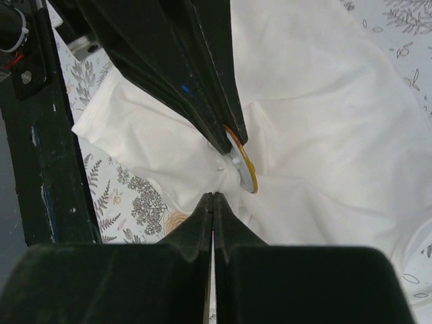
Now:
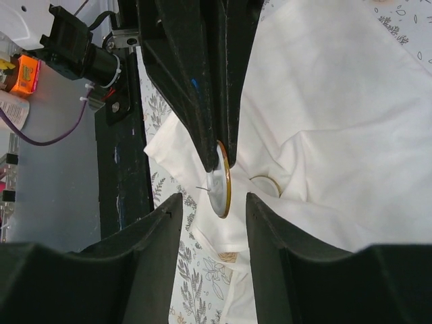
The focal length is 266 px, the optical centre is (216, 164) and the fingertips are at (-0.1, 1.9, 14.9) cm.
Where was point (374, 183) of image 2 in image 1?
[328, 151]
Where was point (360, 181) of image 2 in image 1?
[315, 150]
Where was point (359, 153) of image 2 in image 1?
[313, 122]
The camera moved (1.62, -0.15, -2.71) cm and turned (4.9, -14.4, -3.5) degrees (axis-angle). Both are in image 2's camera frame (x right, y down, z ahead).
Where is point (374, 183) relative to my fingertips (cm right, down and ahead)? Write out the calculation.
In image 1: (328, 151)
Lens distortion: small
Without the rotation = (328, 151) rotated by (-4.9, 14.4, 3.5) degrees = (418, 184)
Disparity in x = 418 - 374 = 44 px
Pixels from centre = 418 - 216 = 202 px
Depth = (focal length × move right - pixels from centre × move ahead) / disparity = (266 × 1.62 - 202 × (-2.71)) / 44 = (430.92 - (-547.42)) / 44 = 978.34 / 44 = 22.2 cm
Right of the camera = (x - centre x) × depth / focal length = (374 - 216) × 22.2 / 266 = 13.2 cm
Down from the camera = (y - centre y) × depth / focal length = (183 - 164) × 22.2 / 266 = 1.6 cm
Offset = (right, down, depth) - fingertips = (13.2, 1.6, 22.2) - (-0.1, 1.9, 14.9) = (13.3, -0.3, 7.3) cm
Between the fingers? no
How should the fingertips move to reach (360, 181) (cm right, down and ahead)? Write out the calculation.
In image 1: (315, 150)
Lens distortion: small
Without the rotation = (315, 150) rotated by (-4.9, 14.4, 3.5) degrees = (401, 182)
Disparity in x = 401 - 360 = 41 px
Pixels from centre = 401 - 216 = 185 px
Depth = (focal length × move right - pixels from centre × move ahead) / disparity = (266 × 1.62 - 185 × (-2.71)) / 41 = (430.92 - (-501.35)) / 41 = 932.27 / 41 = 22.7 cm
Right of the camera = (x - centre x) × depth / focal length = (360 - 216) × 22.7 / 266 = 12.3 cm
Down from the camera = (y - centre y) × depth / focal length = (181 - 164) × 22.7 / 266 = 1.5 cm
Offset = (right, down, depth) - fingertips = (12.3, 1.5, 22.7) - (-0.1, 1.9, 14.9) = (12.4, -0.4, 7.8) cm
Between the fingers? no
